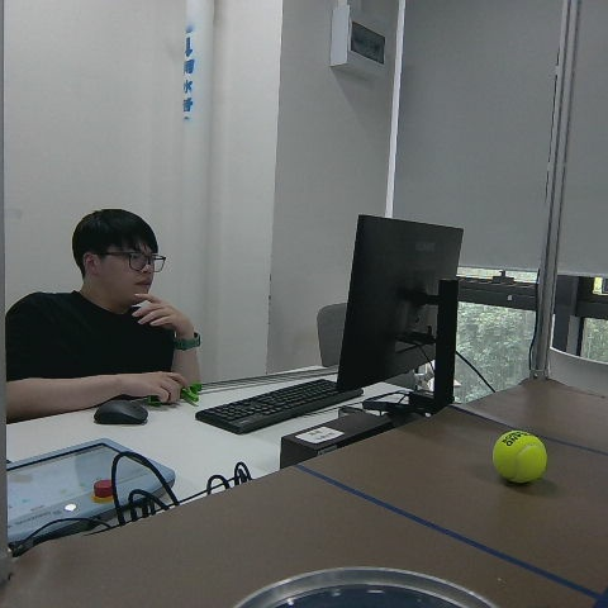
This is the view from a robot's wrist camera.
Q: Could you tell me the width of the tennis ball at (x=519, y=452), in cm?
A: About 6.6 cm
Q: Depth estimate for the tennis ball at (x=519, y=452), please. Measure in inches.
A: About 29.6 in
